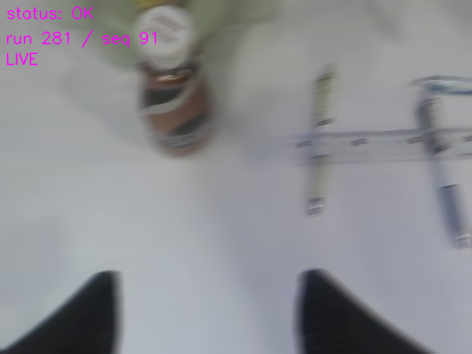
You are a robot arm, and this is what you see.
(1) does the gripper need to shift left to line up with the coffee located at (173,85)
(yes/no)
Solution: Yes
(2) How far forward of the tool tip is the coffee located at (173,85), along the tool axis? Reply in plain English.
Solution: 16.6 centimeters along the approach axis.
